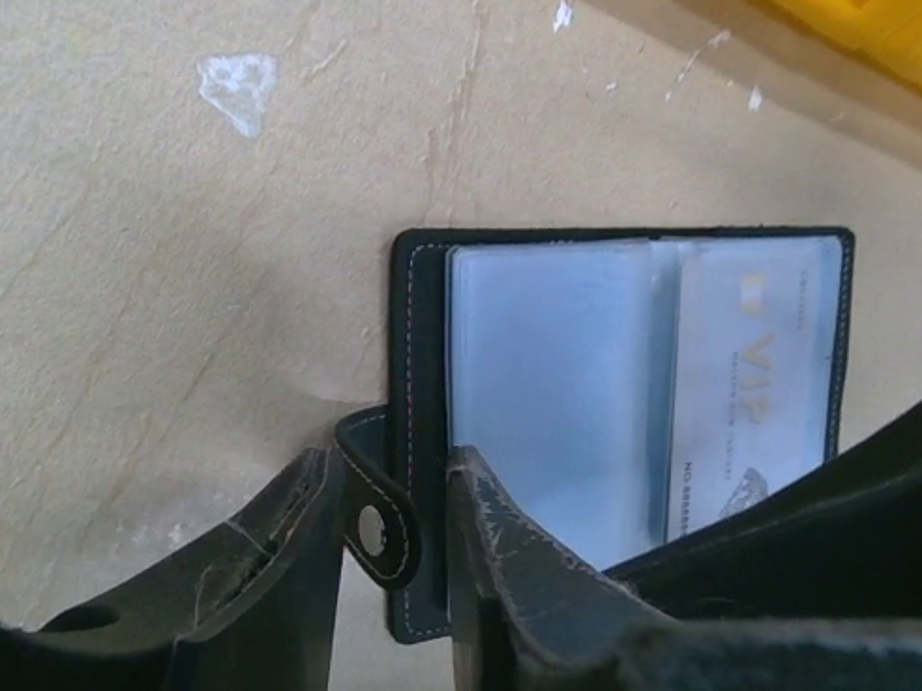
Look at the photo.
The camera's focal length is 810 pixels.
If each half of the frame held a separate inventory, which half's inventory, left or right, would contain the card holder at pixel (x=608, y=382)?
right
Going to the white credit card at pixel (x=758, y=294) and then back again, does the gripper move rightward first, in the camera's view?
yes
